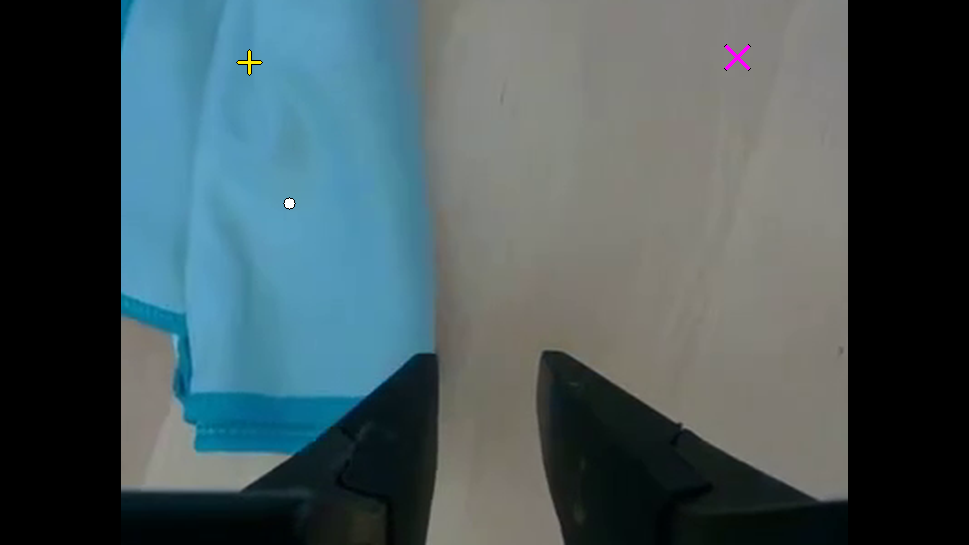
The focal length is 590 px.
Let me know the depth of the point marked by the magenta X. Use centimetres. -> 17.7
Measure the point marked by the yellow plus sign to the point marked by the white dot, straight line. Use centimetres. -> 4.4
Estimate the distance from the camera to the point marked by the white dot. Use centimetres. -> 16.3
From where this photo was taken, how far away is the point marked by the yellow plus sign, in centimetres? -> 16.8
